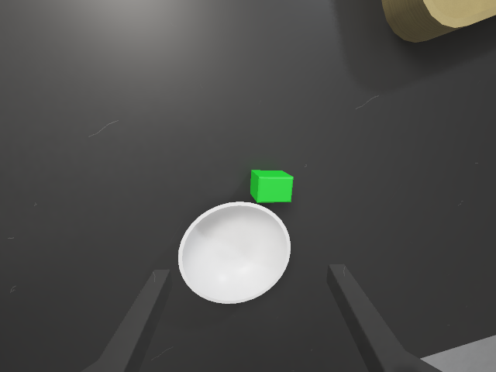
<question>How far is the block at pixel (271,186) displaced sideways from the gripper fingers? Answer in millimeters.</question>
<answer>Around 19 mm to the right.</answer>
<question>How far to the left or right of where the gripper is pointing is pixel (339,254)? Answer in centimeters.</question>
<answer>Maybe 9.9 cm to the right.</answer>
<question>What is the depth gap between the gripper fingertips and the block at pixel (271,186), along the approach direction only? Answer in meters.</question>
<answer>About 0.084 m, forward only.</answer>
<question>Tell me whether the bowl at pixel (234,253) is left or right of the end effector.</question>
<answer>Left, that's it.</answer>
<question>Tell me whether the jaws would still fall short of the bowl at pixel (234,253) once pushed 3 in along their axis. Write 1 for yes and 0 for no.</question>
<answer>1</answer>
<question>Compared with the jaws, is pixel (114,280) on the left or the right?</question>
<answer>Hmm, left.</answer>
